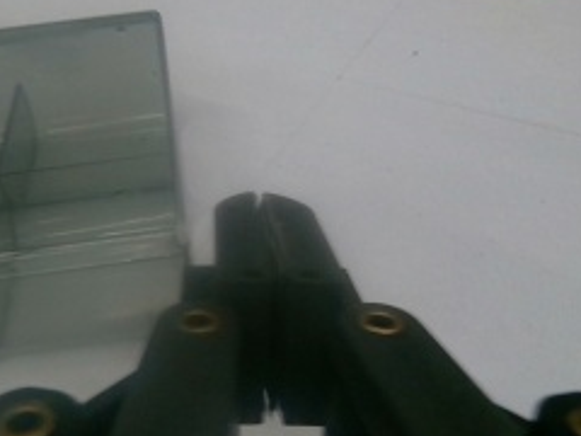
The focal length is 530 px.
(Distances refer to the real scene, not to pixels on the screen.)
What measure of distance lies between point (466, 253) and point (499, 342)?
0.113ft

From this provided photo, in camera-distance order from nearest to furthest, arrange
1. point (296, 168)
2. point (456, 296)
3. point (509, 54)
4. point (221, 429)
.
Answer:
point (221, 429) < point (456, 296) < point (296, 168) < point (509, 54)

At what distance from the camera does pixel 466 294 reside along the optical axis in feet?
0.57

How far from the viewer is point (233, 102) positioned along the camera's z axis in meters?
0.25

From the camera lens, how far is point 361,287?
0.17 metres

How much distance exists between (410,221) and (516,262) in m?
0.04

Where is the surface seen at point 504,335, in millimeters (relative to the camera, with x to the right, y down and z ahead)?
(63, 35, 166)

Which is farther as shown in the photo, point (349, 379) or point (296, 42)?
point (296, 42)

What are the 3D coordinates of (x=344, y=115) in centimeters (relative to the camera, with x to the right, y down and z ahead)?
(2.3, -4.6, 24.3)

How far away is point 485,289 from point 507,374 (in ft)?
0.10

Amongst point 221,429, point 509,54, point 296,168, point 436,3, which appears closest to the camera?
point 221,429

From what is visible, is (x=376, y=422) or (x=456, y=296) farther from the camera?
(x=456, y=296)

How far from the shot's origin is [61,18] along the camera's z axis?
30.9 centimetres

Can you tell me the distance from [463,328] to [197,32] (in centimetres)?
21.8

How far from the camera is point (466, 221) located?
0.651ft

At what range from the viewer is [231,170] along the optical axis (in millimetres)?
212

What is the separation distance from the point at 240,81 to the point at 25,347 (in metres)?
0.16

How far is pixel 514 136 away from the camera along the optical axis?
235mm

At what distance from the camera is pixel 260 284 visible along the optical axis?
8.1 centimetres

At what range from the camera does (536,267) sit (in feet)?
0.61

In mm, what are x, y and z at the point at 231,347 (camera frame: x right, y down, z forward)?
(-8, 17, 67)
